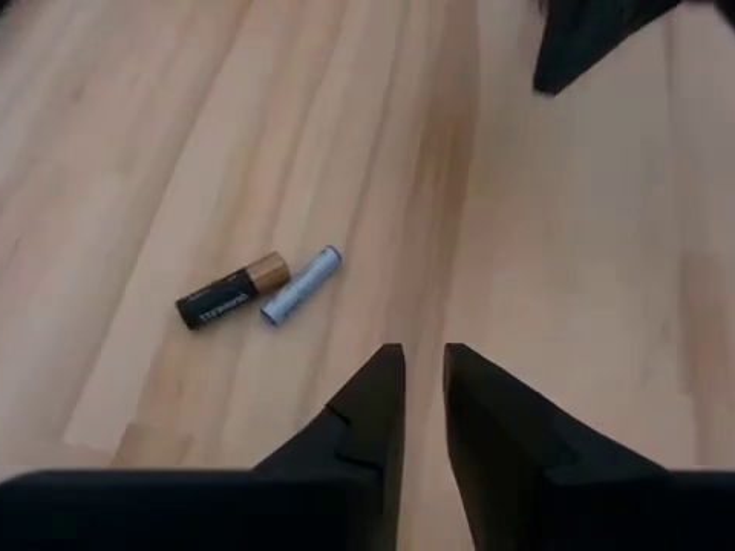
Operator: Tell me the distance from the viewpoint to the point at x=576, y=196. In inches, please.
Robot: 9.8 inches
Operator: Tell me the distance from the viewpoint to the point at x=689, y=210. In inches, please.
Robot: 9.8 inches
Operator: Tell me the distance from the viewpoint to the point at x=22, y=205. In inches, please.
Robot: 9.1 inches
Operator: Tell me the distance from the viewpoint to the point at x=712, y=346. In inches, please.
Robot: 8.7 inches
